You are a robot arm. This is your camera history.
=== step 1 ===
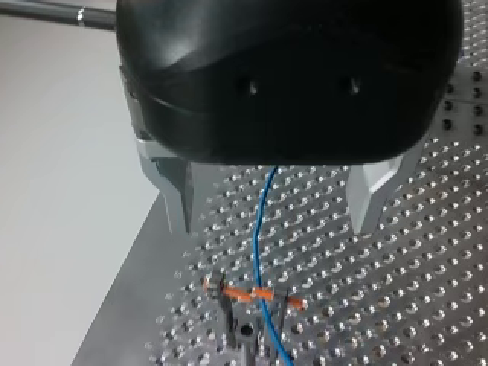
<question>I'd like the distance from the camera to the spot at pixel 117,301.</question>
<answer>Its depth is about 365 mm.</answer>
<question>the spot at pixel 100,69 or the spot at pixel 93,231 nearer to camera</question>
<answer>The spot at pixel 93,231 is closest.</answer>
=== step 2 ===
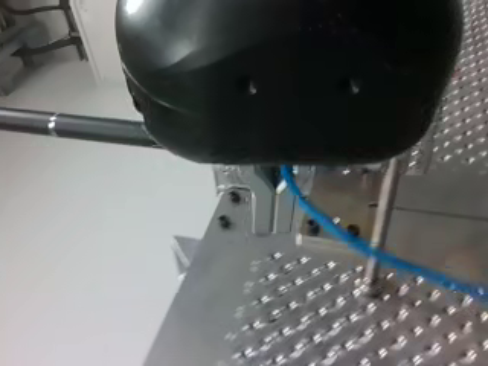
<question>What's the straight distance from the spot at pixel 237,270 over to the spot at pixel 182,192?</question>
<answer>Looks like 1124 mm.</answer>
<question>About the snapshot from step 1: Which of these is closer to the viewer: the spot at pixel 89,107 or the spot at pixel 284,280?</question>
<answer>The spot at pixel 284,280 is in front.</answer>
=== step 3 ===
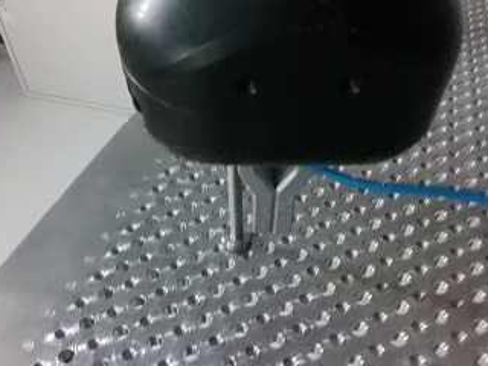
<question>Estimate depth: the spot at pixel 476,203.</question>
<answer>Estimated at 316 mm.</answer>
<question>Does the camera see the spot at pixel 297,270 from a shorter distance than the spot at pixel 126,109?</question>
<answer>Yep</answer>
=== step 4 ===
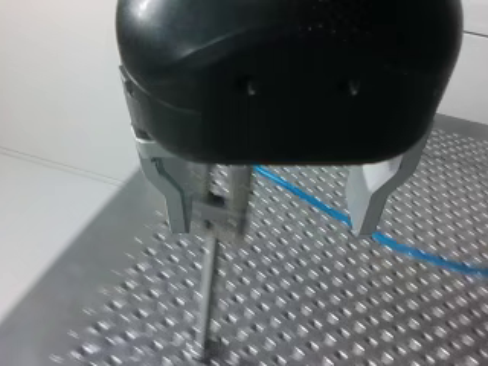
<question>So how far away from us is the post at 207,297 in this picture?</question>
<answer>The post at 207,297 sits about 278 mm away.</answer>
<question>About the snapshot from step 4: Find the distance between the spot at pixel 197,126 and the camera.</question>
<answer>Depth: 87 mm.</answer>
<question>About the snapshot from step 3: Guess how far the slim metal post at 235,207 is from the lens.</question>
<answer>267 mm.</answer>
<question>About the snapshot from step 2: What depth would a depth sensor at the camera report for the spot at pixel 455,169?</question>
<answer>That's 403 mm.</answer>
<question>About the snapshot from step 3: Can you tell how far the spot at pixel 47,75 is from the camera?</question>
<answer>It's 1613 mm away.</answer>
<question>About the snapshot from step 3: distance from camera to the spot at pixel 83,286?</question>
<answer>Close to 268 mm.</answer>
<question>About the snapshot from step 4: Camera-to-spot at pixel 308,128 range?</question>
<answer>88 mm.</answer>
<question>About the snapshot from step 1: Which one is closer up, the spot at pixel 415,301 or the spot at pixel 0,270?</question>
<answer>That's the spot at pixel 415,301.</answer>
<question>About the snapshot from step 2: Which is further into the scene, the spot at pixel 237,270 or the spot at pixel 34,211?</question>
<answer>The spot at pixel 34,211 lies farther out.</answer>
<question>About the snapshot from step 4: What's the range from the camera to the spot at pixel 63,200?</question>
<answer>About 1485 mm.</answer>
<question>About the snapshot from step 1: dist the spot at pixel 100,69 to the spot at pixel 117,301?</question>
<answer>Best guess: 354 mm.</answer>
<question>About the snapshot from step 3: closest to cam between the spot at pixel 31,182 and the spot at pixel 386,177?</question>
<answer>The closer one is the spot at pixel 386,177.</answer>
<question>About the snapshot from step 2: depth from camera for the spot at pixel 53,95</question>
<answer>Depth: 1963 mm.</answer>
